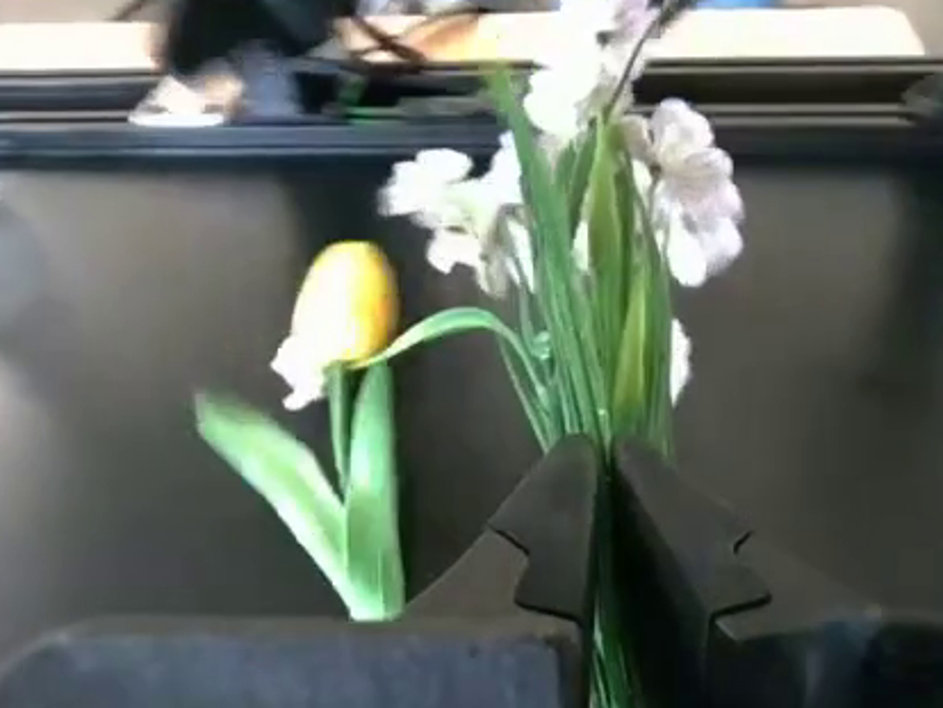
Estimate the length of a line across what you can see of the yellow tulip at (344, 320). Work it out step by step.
True size ≈ 6.7 cm
Edge pixels: (314, 400), (373, 245)
Apparent size = √((373 - 314)² + (400 - 245)²) = 166 px
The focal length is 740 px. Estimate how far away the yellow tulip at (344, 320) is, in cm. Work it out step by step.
Distance = focal length × true size / apparent size = 740 × 6.7 / 166 = 29.9 cm
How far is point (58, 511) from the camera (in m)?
0.255
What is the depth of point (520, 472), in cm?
25.5
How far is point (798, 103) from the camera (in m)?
0.392
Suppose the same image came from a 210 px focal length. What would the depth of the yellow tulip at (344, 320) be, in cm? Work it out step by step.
Distance = focal length × true size / apparent size = 210 × 6.7 / 166 = 8.5 cm
